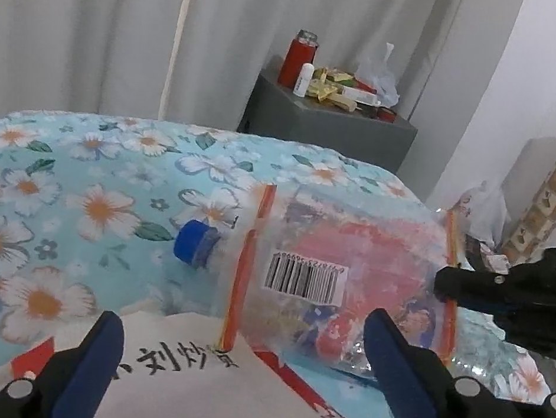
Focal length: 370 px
Which one is farther, camera-wise: the grey cabinet or the blue cap? Answer in a sentence.
Answer:
In this photo, of the grey cabinet and the blue cap, the more distant one is the grey cabinet.
How broad is the blue cap? Answer in a sentence.
Answer:
The breadth of the blue cap is about 1.1 inches.
Looking at this photo, what's the depth of the floral table cover? Answer in a sentence.
Answer:
From the look of it, the floral table cover is 9.7 inches from the camera.
